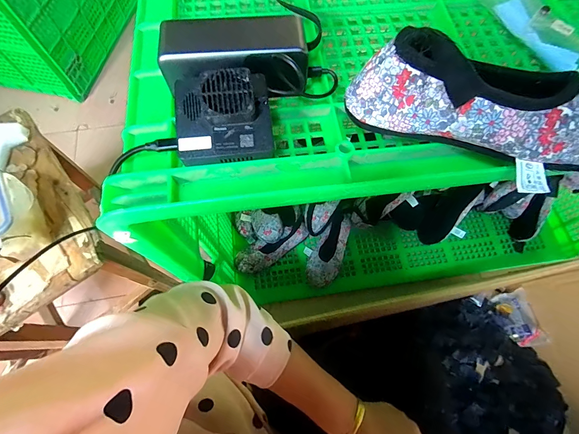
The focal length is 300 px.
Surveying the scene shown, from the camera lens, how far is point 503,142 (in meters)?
0.242

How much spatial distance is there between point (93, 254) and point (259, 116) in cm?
35.8

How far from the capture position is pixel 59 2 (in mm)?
960

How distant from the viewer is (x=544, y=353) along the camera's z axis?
86.9 centimetres

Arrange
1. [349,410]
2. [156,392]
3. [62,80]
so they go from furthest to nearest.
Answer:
[62,80] → [349,410] → [156,392]

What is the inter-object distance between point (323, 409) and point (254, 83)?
33.1 centimetres

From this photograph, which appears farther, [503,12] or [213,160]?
[503,12]

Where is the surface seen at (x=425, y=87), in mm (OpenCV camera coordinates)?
(106, -101, 236)

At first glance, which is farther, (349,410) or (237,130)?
(349,410)

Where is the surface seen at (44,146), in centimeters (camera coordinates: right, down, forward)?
(-41.1, -11.8, 52.4)

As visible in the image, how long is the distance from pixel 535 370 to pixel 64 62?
5.399ft

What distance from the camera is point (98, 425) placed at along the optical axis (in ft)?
0.467

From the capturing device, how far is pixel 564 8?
37.8 cm

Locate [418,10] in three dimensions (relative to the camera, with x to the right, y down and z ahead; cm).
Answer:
(15.7, -25.1, 37.0)

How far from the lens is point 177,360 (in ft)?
0.677

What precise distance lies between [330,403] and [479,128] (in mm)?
304

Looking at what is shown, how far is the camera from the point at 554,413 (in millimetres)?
727

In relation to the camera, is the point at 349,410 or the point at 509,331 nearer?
the point at 349,410

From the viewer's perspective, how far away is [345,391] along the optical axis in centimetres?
33.8

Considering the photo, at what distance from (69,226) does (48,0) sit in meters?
0.880

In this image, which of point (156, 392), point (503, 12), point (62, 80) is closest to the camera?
point (156, 392)

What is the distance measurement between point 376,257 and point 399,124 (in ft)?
2.263

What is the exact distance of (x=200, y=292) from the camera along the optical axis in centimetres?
30.3
